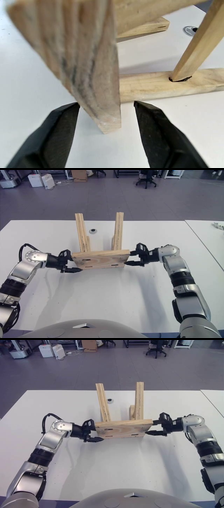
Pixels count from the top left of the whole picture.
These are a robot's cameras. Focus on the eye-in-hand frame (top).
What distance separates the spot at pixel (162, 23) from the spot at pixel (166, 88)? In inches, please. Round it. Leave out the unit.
8
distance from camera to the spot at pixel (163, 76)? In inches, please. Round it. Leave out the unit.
7
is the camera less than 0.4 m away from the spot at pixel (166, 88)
Yes.
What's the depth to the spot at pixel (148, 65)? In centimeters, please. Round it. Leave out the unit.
22
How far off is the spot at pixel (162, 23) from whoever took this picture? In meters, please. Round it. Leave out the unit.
0.28
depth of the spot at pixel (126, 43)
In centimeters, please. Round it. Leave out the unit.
27
